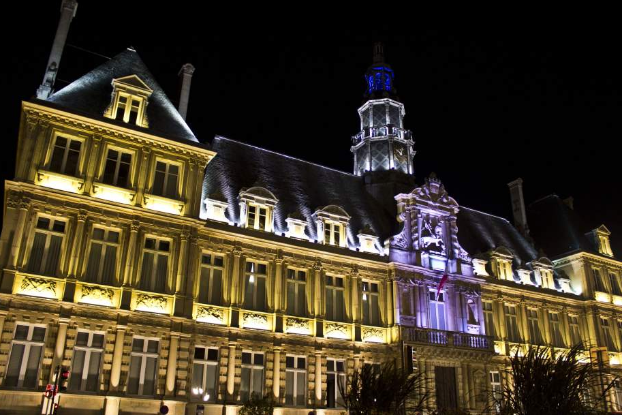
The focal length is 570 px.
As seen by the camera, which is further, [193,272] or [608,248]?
[608,248]

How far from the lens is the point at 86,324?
23.4 m

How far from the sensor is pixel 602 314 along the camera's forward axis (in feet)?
139

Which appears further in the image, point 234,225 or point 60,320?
point 234,225

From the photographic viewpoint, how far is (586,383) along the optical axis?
12.2m

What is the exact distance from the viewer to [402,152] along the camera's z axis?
41405 millimetres

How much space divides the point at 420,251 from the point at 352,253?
4927mm

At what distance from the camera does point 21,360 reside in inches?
865

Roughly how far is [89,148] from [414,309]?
19.5 m

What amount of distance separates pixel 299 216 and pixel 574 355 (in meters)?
20.6

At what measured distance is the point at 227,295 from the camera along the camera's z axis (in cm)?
2770

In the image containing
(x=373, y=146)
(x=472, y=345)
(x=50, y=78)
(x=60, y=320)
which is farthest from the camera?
(x=373, y=146)

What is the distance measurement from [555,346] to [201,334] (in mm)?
25164

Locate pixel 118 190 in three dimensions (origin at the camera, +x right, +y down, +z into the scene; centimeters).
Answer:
(-871, -77, 2577)

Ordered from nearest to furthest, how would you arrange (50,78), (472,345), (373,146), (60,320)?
1. (60,320)
2. (50,78)
3. (472,345)
4. (373,146)

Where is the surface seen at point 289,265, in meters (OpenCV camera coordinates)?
(-1.12, 3.08, 30.24)

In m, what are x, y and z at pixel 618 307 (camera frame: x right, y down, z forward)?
(23.66, 7.70, 43.40)

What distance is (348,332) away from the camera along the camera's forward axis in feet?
101

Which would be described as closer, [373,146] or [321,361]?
[321,361]

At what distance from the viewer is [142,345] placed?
79.9ft

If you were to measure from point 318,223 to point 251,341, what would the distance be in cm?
802

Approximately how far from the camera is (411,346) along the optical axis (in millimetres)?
30871

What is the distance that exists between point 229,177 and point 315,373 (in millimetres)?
11687
